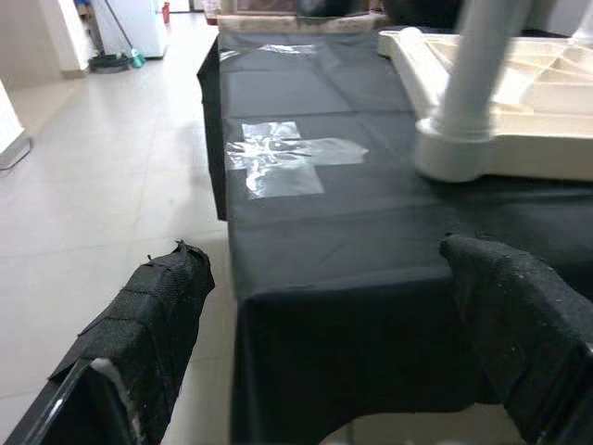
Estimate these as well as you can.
Question: How far into the scene is the socket at (454, 153), counting from the camera? Roughly is fine. Answer in a sentence.
Answer: The socket at (454, 153) sits about 0.29 m away.

Question: Verify: pixel (478, 223) has smaller depth from the camera than pixel (474, 250). Reply YES or NO.
Answer: NO

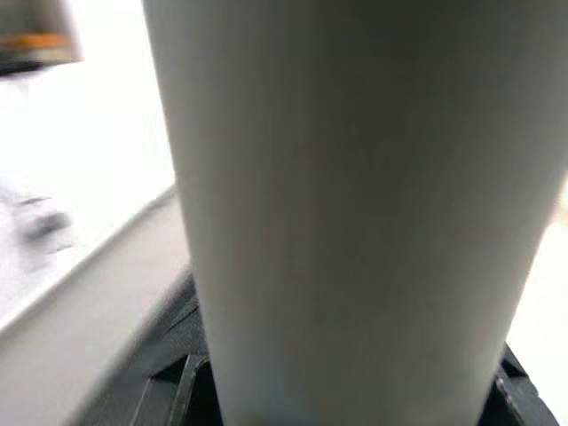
Question: How far into the scene is pixel (252, 59), counting from the camera? Roughly is fine. Answer in a sentence.
Answer: Pixel (252, 59) sits about 0.04 m away.

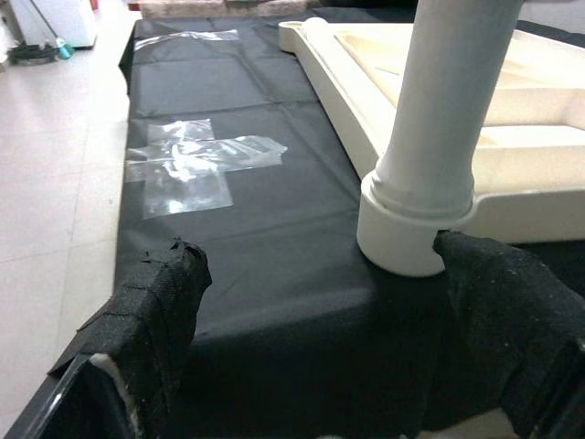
Question: How far into the scene is the corner socket at (411, 229), counting from the camera? Roughly is fine. Answer in a sentence.
Answer: The corner socket at (411, 229) sits about 0.18 m away.

